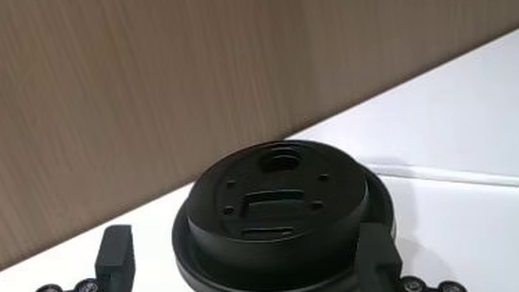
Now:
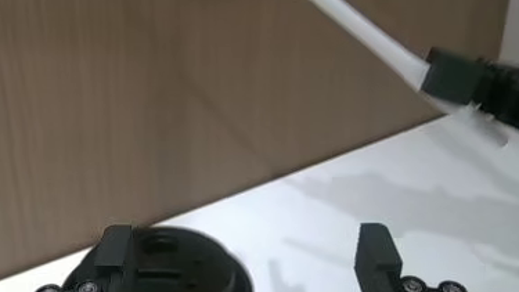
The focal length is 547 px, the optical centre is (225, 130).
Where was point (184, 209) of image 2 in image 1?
[315, 120]
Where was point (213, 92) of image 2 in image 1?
out of view
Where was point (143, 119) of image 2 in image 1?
[256, 27]
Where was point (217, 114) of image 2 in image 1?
[340, 10]
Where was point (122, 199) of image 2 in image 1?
[246, 117]
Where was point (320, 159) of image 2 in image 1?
[469, 48]
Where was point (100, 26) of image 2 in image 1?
out of view
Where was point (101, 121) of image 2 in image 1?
[211, 35]
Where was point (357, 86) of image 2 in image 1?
out of view
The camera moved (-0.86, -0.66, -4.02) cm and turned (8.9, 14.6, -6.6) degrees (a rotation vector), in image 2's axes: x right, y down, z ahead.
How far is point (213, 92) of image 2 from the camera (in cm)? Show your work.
In image 1: out of view, so can't triangulate
Depth ≈ 47.8 cm
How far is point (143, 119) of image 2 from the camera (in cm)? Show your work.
In image 1: (256, 27)
Lens distortion: small
Corrected for the turn = (256, 27) rotated by (-8.9, -14.6, 6.6) degrees = (123, 109)
Disparity in x = 123 − 143 = -20 px
Pixels from centre = 123 − 225 = -102 px
Depth = (focal length × move right − pixels from centre × move ahead) ÷ disparity = (547 × (-0.86) − (-102) × (-4.02)) ÷ (-20) = (-470.42 − 410.04) ÷ (-20) = -880.46 ÷ (-20) = 44.0 cm
